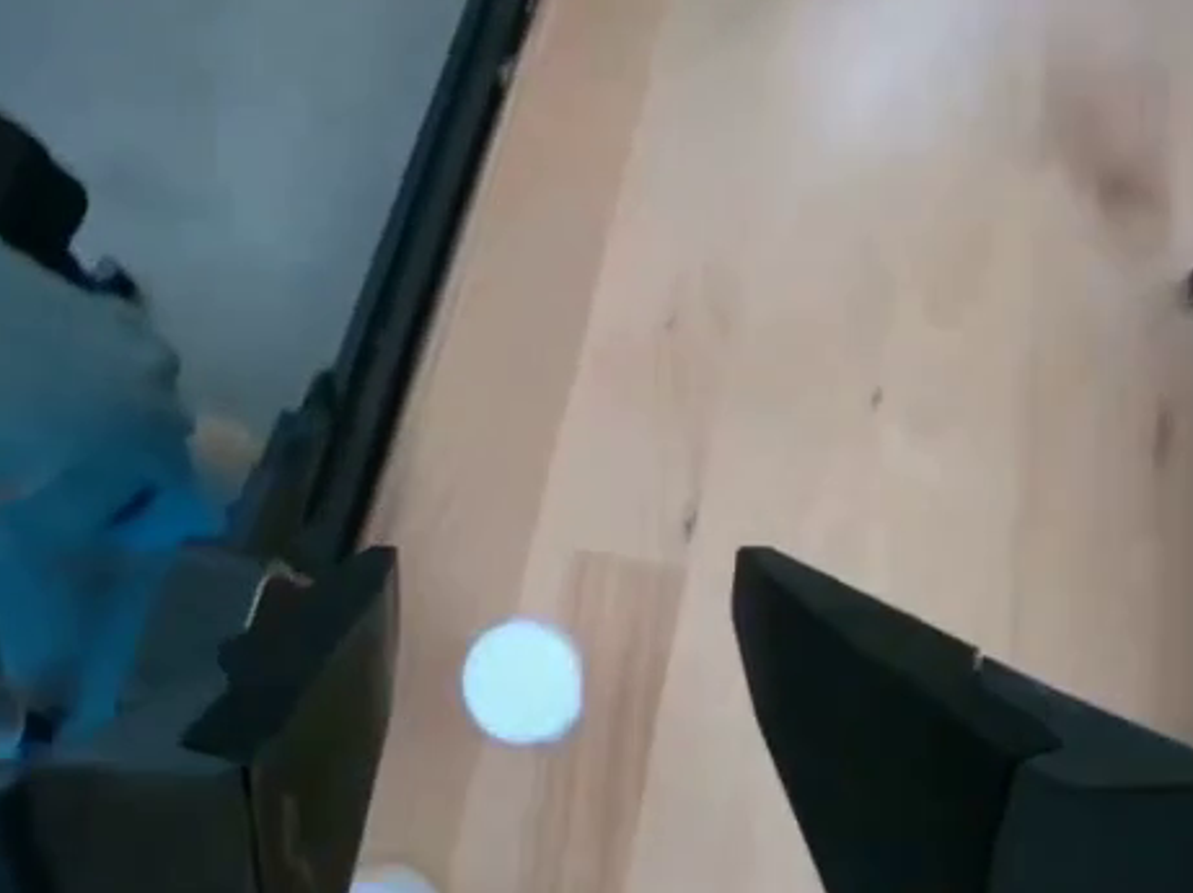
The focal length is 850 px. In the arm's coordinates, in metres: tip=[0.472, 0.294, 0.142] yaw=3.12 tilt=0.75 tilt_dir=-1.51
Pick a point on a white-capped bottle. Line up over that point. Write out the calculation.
White-capped bottle: pixel (521, 682)
Spot straight below the gripper: (579, 662)
Gap right in the image: about -0.013 m
Gap up in the image: about -0.004 m
Image right, in the arm's axes = (cos(yaw), sin(yaw)) = (cos(3.12), sin(3.12)) = (-1.000, 0.022)
Image up, in the arm's axes = (-sin(yaw), cos(yaw)) = (-0.022, -1.000)
Move = gap right * image right + gap up * image up = -0.013 * (-1.000, 0.022) + (-0.004) * (-0.022, -1.000) = (0.013, 0.004) m
Goal = tip + move = (0.472, 0.294) + (0.013, 0.004) = (0.485, 0.298) m
Length of the move = sqrt(0.013^2 + 0.004^2) = 0.014 m
Lined up before moving (within 0.02 m)? 0.014 < 0.02, so yes
